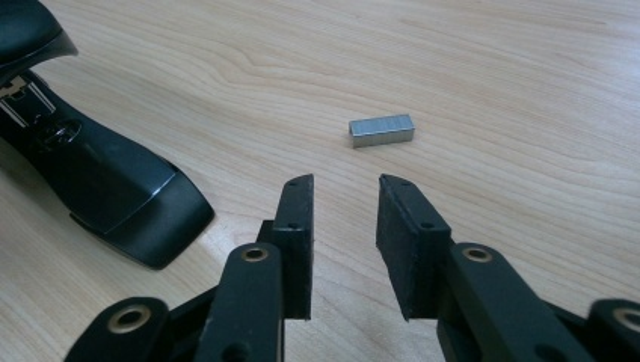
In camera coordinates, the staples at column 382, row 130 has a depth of seven inches.
